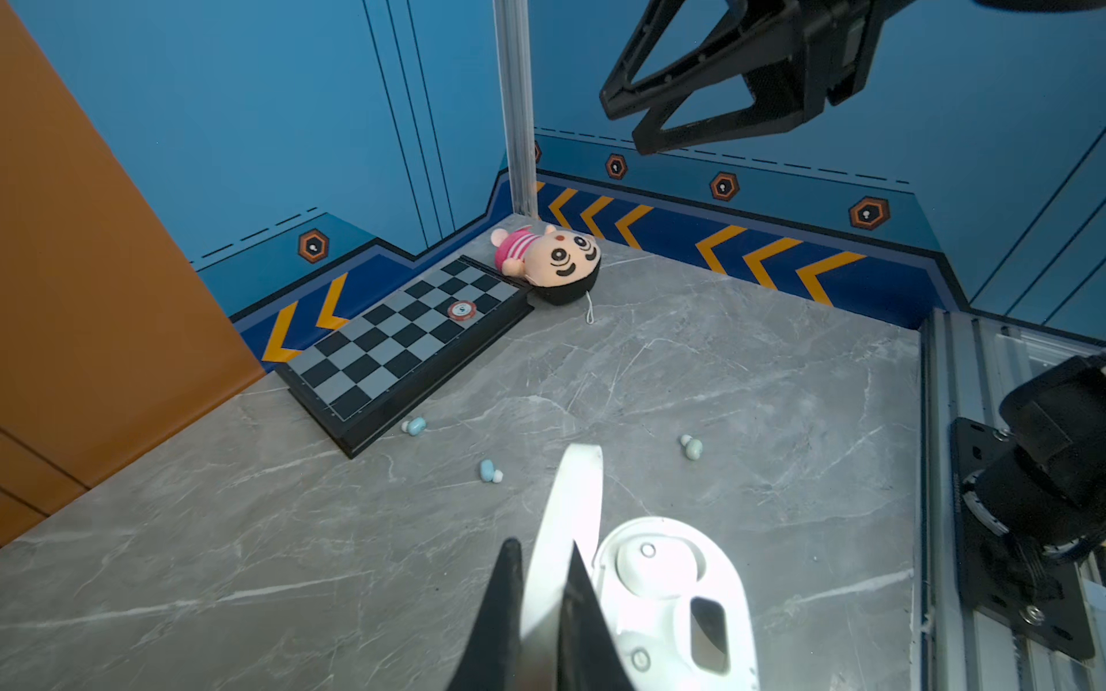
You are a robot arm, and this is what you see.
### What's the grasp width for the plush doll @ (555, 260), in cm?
10.1 cm

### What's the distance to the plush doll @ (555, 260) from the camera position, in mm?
549 mm

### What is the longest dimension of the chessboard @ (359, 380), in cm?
31.0 cm

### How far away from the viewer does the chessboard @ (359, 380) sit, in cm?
46.3 cm

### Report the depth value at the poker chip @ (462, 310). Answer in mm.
544 mm

